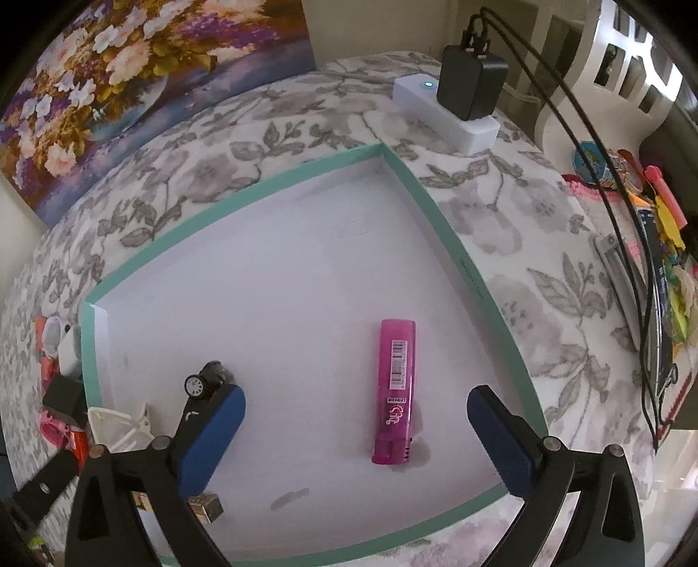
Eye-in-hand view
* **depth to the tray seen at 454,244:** 144 mm.
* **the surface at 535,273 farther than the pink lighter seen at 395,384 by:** 27 mm.
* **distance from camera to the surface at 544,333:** 149 mm.
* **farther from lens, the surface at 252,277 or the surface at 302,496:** The surface at 252,277.
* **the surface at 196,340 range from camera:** 160 mm.
